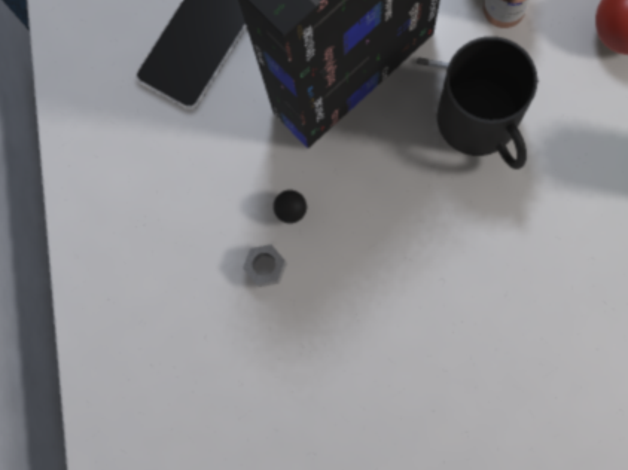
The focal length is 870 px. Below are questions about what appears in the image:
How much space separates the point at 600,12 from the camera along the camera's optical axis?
90.4 centimetres

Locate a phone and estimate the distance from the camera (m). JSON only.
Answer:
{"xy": [195, 39], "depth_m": 0.964}

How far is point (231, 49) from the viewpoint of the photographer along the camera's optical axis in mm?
961

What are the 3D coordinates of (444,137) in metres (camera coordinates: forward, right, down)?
(0.930, 0.138, -0.103)

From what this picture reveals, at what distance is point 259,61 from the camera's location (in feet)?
2.638

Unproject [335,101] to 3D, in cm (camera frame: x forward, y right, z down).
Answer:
(88.3, 2.2, -13.3)

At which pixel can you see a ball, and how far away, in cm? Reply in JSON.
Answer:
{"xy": [289, 207], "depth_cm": 89.3}

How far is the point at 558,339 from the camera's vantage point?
34.82 inches

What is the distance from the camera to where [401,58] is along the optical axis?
936mm

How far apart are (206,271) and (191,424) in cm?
15.9

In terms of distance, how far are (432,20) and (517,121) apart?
5.92 inches

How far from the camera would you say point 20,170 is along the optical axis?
104.1 centimetres

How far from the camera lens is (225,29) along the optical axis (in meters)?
0.965

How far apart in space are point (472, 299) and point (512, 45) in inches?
10.07

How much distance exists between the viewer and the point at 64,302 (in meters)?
0.922
